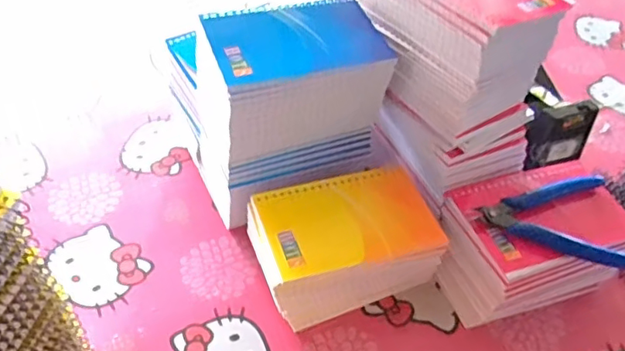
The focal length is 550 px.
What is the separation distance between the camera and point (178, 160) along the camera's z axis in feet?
1.808

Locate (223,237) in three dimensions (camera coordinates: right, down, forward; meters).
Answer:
(-0.081, 0.057, 0.492)

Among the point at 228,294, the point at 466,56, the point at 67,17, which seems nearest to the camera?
the point at 466,56

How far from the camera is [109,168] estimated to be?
1.756 ft

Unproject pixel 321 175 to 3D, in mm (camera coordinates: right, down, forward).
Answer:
(7, 0, 472)

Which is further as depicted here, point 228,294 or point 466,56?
point 228,294

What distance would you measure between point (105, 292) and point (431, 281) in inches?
10.95

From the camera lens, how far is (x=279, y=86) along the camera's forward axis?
0.385 meters

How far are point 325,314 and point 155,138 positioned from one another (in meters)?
0.262

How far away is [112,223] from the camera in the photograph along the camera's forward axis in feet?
1.605

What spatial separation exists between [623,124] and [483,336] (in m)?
0.357

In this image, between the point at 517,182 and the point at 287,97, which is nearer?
the point at 287,97

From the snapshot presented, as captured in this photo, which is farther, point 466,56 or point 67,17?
point 67,17

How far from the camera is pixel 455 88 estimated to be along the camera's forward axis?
0.409m

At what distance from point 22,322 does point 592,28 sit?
0.814 metres

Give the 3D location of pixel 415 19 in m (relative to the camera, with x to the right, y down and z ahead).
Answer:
(0.077, -0.118, 0.420)

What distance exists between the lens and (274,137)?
0.428m

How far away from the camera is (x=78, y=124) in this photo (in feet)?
1.888

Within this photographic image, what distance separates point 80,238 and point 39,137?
149mm

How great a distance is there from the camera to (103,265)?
1.503ft

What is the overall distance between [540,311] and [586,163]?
0.195 metres

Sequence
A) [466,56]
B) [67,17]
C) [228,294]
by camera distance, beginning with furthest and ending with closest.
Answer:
1. [67,17]
2. [228,294]
3. [466,56]

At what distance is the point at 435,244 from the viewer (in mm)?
413
